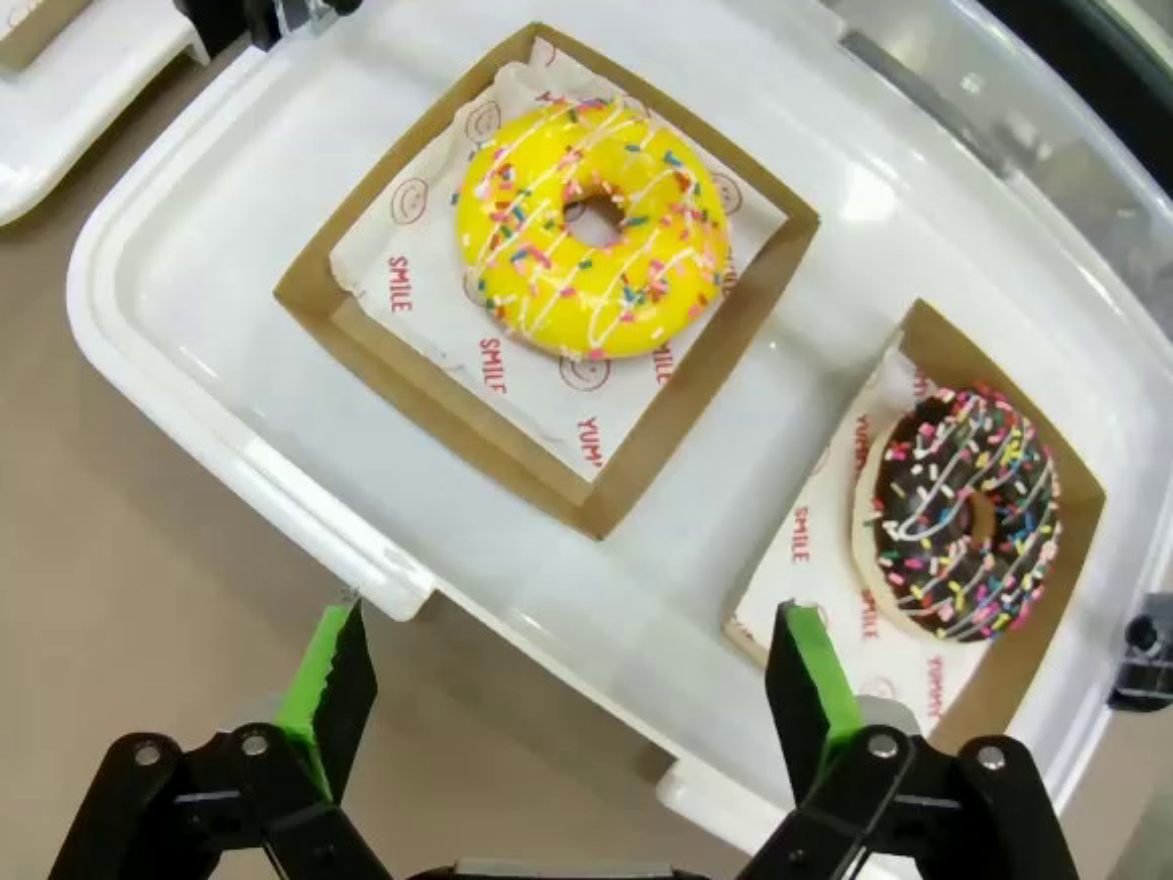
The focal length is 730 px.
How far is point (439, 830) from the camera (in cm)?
23.3
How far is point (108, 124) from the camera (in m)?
0.24
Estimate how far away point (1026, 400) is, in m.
0.24
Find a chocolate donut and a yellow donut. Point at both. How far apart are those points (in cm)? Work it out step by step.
Chocolate donut: pixel (955, 535), depth ≈ 22.1 cm
Yellow donut: pixel (582, 303), depth ≈ 22.8 cm
Difference in the image plane ≈ 15.1 cm
Depth difference = 22.8 − 22.1 = 0.7 cm
Distance = √(difference in the image plane² + depth difference²) = √(15.1² + 0.7²) = 15.1 cm
